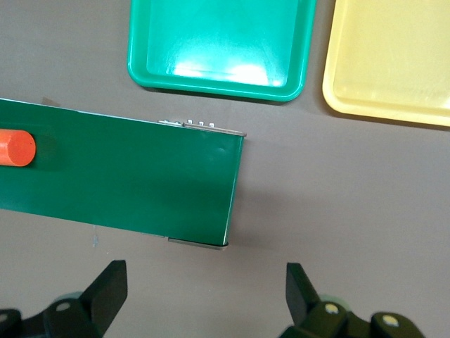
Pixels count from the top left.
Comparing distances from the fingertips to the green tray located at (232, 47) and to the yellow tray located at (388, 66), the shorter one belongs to the green tray.
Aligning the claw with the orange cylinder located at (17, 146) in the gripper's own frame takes 10 in to the left and 3 in up.
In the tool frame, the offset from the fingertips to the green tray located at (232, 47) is 1 in to the right, 8 in up and 10 in forward.
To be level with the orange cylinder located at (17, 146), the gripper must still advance 7 in.
